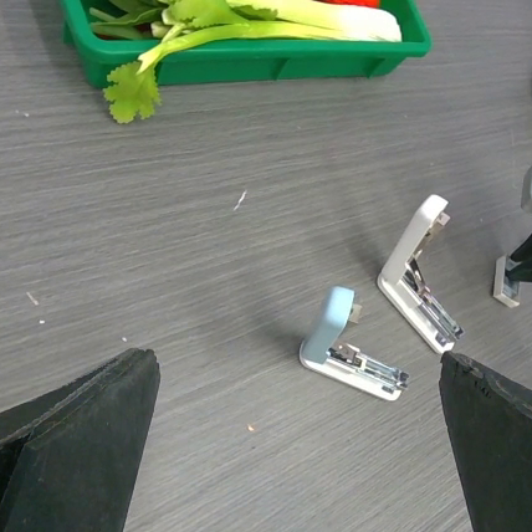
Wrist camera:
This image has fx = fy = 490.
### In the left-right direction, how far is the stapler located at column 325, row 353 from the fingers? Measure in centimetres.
right 1.7

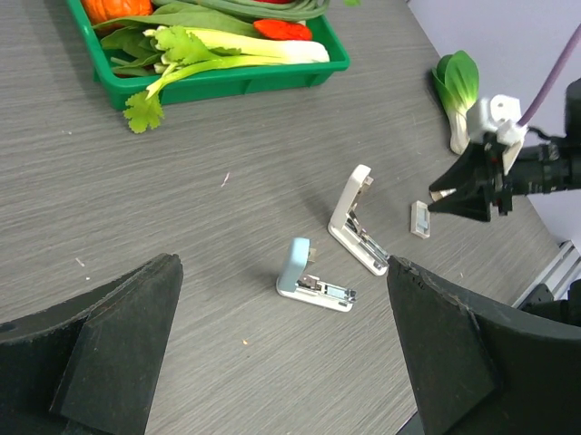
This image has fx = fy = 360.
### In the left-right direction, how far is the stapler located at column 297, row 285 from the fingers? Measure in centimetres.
right 1.1

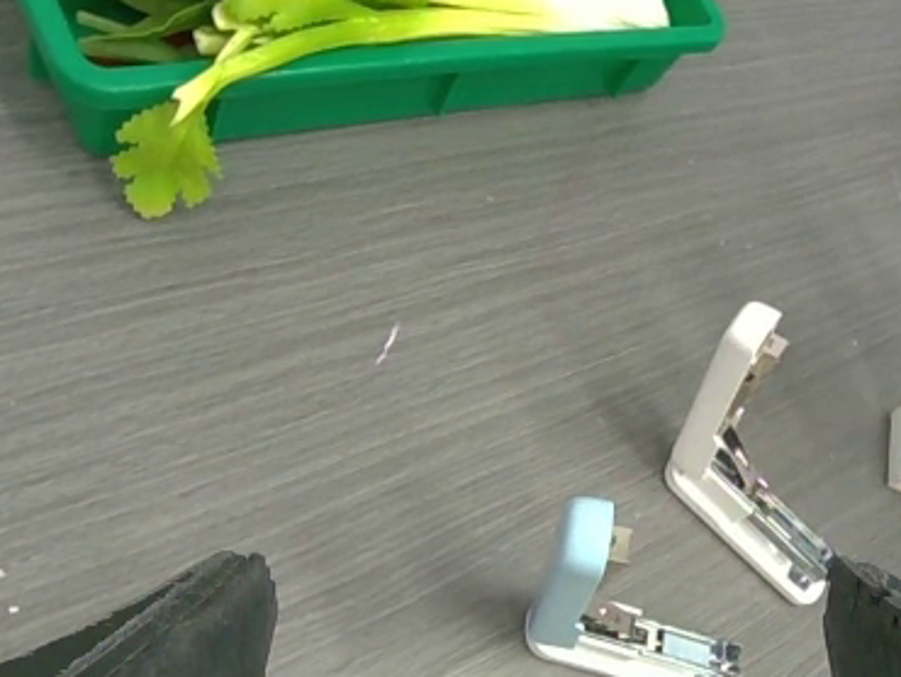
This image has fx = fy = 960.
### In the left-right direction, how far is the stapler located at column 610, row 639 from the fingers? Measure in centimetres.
right 2.3

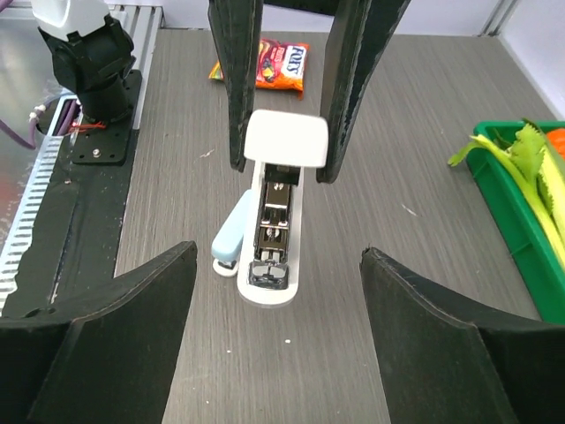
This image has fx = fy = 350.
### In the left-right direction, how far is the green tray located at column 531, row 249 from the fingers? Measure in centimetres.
right 29.3

